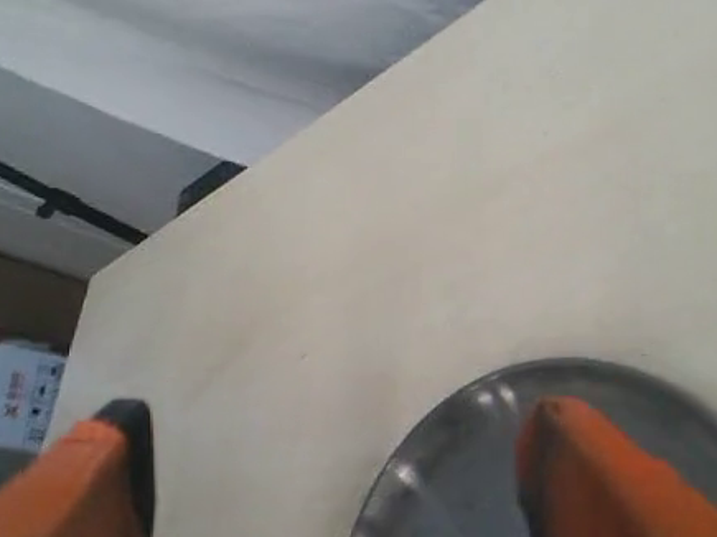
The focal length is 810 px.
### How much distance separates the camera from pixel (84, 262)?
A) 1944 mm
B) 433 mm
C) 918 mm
A

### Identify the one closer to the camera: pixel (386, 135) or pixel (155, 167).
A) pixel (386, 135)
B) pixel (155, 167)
A

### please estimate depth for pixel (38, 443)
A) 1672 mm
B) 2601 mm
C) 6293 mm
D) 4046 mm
A

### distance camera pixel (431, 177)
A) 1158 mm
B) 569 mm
B

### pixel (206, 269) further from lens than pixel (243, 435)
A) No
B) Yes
B

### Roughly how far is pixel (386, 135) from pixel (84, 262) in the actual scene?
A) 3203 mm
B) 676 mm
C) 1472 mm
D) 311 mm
C

